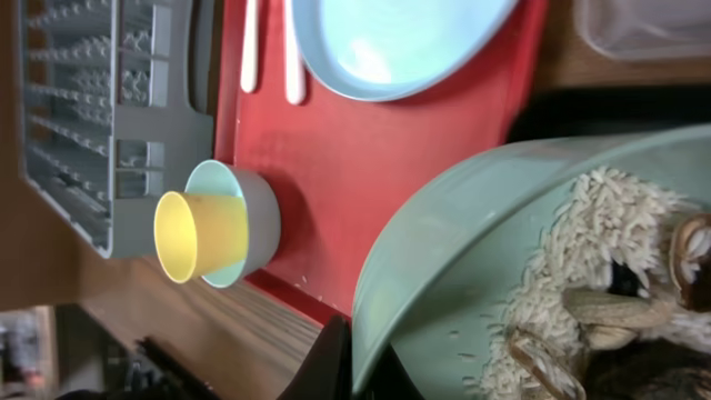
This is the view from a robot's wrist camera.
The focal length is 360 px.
To set a cup down as far from the cup as possible, which side of the image should it go on, right or left?
Right.

Of two statements, 'the cup is left of the centre' and 'the cup is right of the centre', which is true, the first or the second?
The first.

